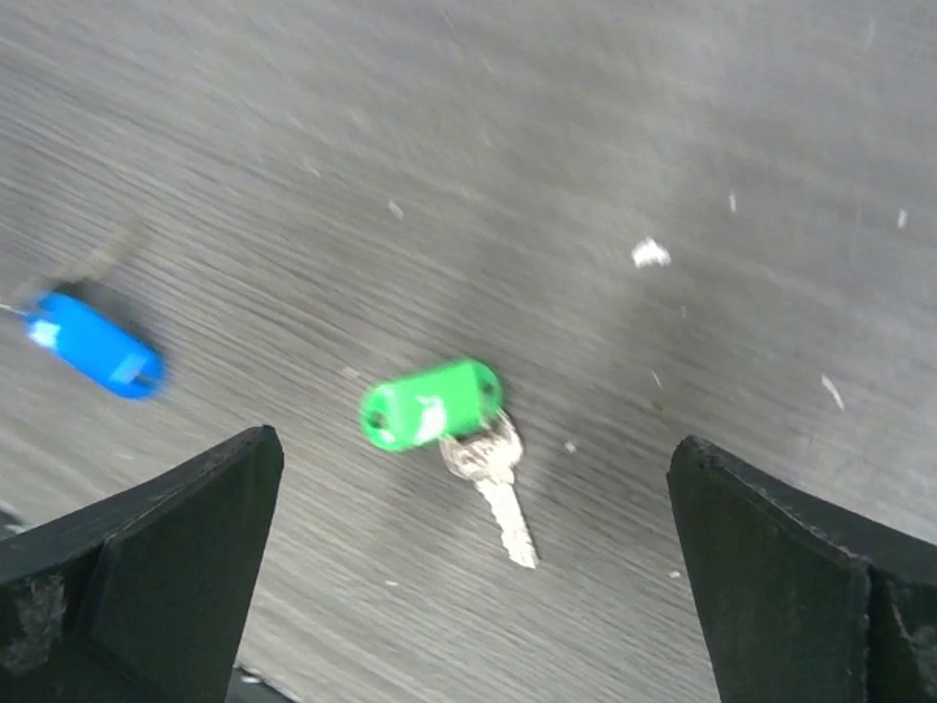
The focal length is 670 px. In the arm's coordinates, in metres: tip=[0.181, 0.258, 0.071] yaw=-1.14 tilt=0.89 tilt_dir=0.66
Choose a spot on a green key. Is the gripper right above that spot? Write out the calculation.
Green key: at (427, 407)
Where the gripper would land: (529, 425)
Error right in the picture: about -0.032 m
Error up in the picture: about 0.005 m
Picture right, in the arm's axes = (cos(yaw), sin(yaw)) = (cos(-1.14), sin(-1.14)) = (0.418, -0.909)
Picture up, in the arm's axes = (-sin(yaw), cos(yaw)) = (0.909, 0.418)
Move = error right * picture right + error up * picture up = -0.032 * (0.418, -0.909) + 0.005 * (0.909, 0.418) = (-0.009, 0.031) m
Goal = tip + move = (0.181, 0.258) + (-0.009, 0.031) = (0.172, 0.289) m
Length of the move = sqrt((-0.009)^2 + 0.031^2) = 0.032 m
Lined up (within 0.02 m)? 0.032 >= 0.02, so no
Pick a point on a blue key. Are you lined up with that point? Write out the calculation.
Blue key: at (70, 329)
Where the gripper would land: (529, 425)
Error right in the picture: about -0.154 m
Error up in the picture: about 0.030 m
Picture right, in the arm's axes = (cos(yaw), sin(yaw)) = (cos(-1.14), sin(-1.14)) = (0.418, -0.909)
Picture up, in the arm's axes = (-sin(yaw), cos(yaw)) = (0.909, 0.418)
Move = error right * picture right + error up * picture up = -0.154 * (0.418, -0.909) + 0.030 * (0.909, 0.418) = (-0.037, 0.153) m
Goal = tip + move = (0.181, 0.258) + (-0.037, 0.153) = (0.144, 0.411) m
Length of the move = sqrt((-0.037)^2 + 0.153^2) = 0.157 m
Lined up (within 0.02 m)? 0.157 >= 0.02, so no
